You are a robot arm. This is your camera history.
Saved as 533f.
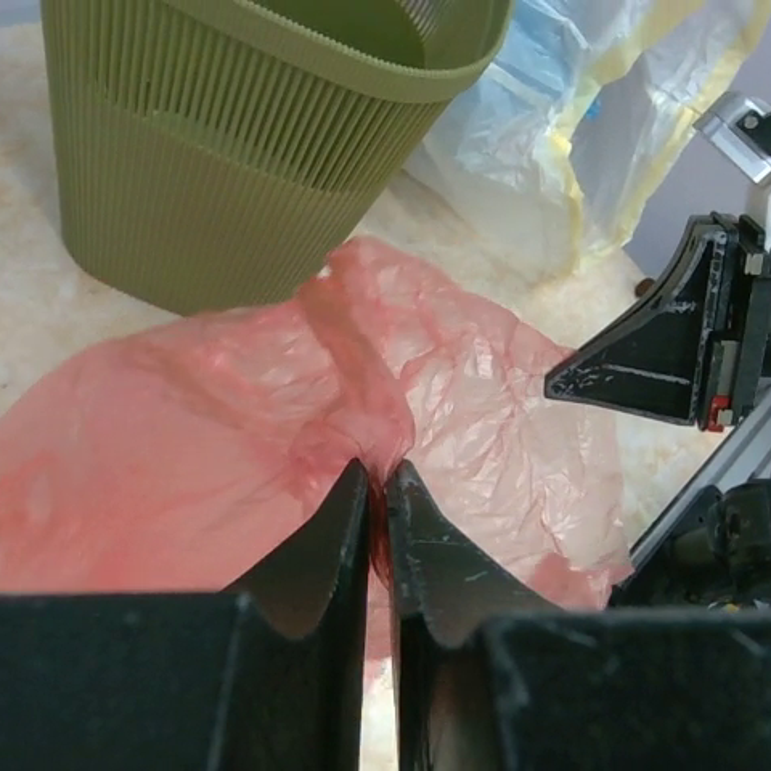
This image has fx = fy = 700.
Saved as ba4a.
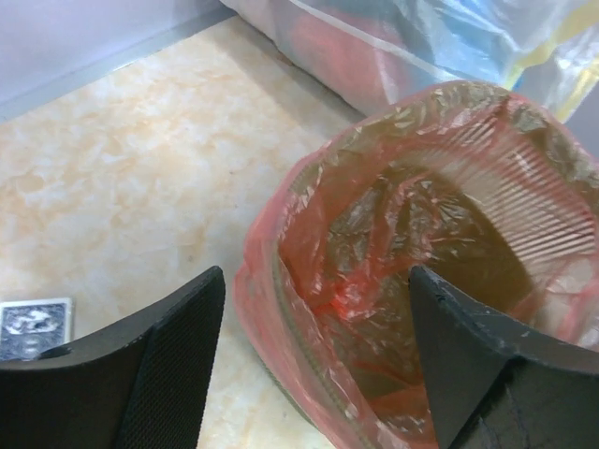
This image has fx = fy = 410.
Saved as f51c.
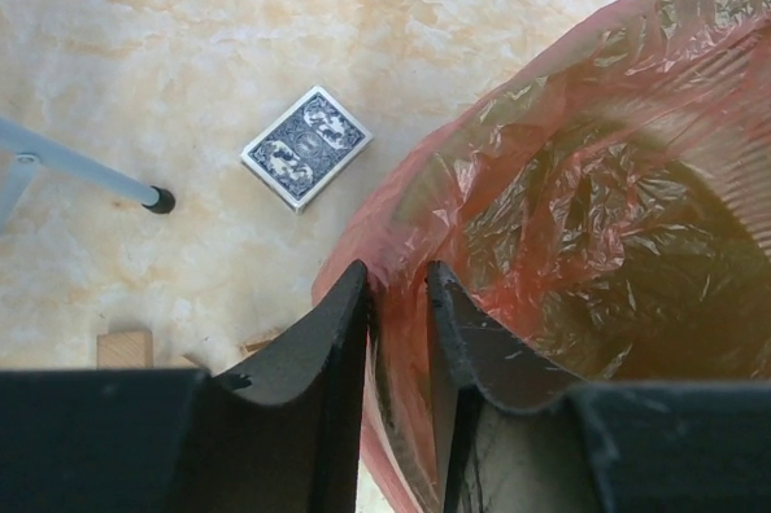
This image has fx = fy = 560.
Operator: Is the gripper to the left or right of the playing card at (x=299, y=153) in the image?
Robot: right
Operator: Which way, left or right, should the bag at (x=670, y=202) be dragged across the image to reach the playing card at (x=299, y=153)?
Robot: left
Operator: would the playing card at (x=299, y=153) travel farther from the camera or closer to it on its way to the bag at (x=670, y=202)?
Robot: closer
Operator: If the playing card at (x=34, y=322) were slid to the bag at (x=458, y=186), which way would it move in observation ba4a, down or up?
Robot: up
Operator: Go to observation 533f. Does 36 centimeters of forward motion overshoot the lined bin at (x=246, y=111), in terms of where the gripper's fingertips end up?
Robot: Yes
